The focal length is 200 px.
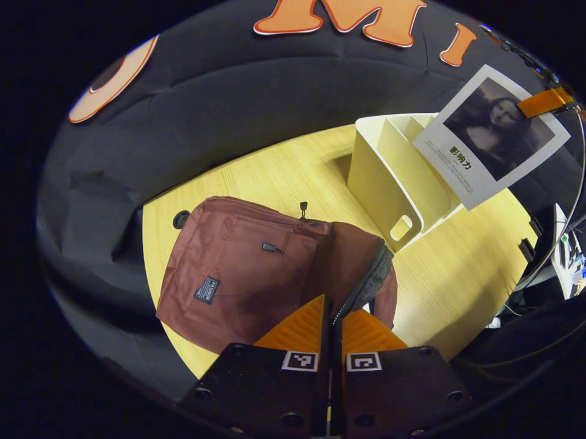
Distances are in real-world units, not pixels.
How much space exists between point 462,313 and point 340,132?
666mm

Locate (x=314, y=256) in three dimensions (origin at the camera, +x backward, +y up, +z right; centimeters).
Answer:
(-31.1, -6.9, 3.3)

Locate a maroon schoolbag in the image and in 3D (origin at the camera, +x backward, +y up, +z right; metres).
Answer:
(231, 268), at (-0.302, -0.090, -0.104)

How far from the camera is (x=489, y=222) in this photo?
34.9cm

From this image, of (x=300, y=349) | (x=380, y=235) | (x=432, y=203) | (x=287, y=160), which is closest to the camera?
(x=300, y=349)

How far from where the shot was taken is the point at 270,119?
1.340 ft

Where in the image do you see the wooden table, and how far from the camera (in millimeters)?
(462, 274), 303 millimeters

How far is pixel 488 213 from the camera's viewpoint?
363 millimetres

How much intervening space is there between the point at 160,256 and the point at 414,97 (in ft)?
3.113

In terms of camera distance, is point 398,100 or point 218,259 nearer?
point 218,259

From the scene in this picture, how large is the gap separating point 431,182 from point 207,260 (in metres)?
0.411

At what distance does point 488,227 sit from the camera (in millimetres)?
343

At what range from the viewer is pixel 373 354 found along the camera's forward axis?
0.058 m

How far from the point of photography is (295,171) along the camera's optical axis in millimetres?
489

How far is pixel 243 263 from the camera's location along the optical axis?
0.306 meters

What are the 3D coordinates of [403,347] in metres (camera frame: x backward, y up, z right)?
(-0.062, -0.070, 0.049)

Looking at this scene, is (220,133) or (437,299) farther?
(220,133)

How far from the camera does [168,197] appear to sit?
0.478 m

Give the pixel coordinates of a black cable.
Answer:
(583, 169)

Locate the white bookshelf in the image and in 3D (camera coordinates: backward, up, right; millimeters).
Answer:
(390,177), at (-264, 75, 146)

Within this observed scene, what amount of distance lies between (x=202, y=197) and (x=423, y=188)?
1.660 ft
